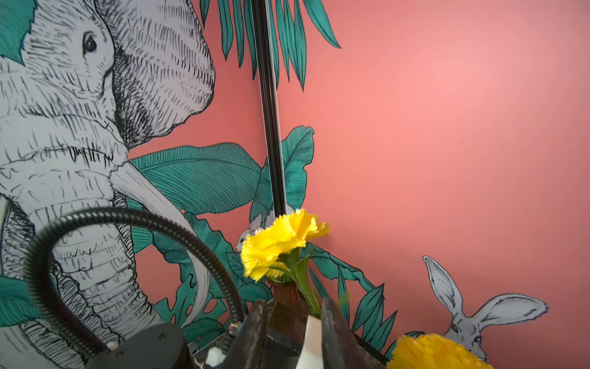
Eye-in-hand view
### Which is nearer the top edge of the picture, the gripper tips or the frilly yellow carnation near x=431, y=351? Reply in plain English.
The gripper tips are nearer the top of the picture than the frilly yellow carnation near x=431, y=351.

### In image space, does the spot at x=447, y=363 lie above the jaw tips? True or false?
False.

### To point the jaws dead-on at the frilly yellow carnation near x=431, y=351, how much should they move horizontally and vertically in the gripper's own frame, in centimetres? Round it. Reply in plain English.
11 centimeters right and 9 centimeters down should do it.

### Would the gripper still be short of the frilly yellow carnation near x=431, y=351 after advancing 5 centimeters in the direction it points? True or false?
false

